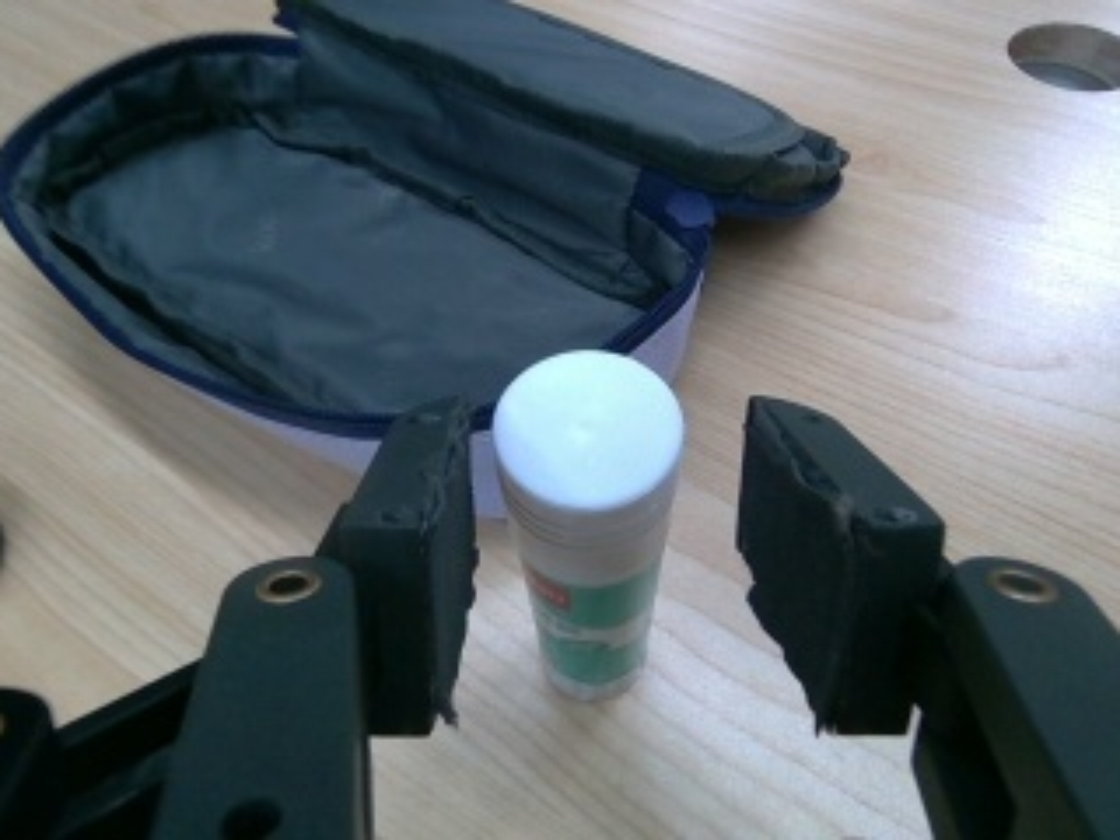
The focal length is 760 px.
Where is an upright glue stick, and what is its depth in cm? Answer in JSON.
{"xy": [589, 509], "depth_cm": 8.6}
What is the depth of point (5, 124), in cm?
31.8
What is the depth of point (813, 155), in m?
0.255
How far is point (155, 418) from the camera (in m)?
0.227
